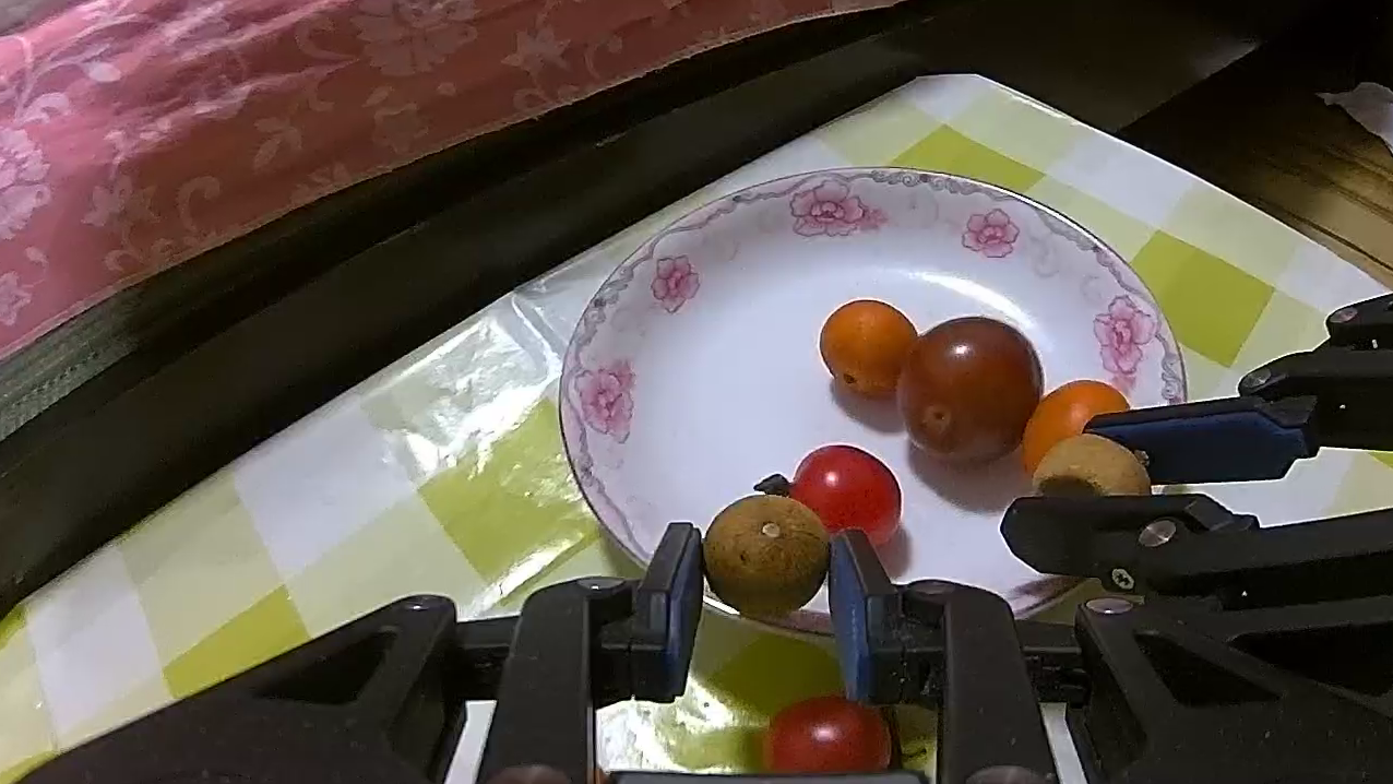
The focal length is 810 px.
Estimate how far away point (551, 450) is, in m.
0.254
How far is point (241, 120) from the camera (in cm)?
21.9
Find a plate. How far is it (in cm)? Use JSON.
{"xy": [694, 383], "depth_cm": 26.0}
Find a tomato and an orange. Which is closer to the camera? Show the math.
Tomato: at (846, 487), depth ~ 20.2 cm
Orange: at (865, 340), depth ~ 23.8 cm
Depths: 20.2 < 23.8
Answer: tomato
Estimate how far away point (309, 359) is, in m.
0.262
